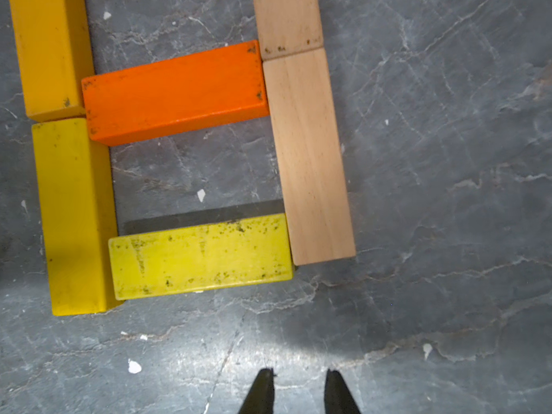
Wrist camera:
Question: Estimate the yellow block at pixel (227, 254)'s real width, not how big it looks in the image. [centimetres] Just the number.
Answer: 2.9

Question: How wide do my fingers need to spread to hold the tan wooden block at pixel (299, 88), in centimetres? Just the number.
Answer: 2.9

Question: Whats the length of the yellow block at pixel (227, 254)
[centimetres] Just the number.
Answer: 9.0

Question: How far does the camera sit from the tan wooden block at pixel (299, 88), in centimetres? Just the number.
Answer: 12.3

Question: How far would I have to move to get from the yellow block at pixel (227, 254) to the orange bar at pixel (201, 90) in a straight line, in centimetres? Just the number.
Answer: 7.4

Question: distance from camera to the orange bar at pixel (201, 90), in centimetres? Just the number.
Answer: 12.7

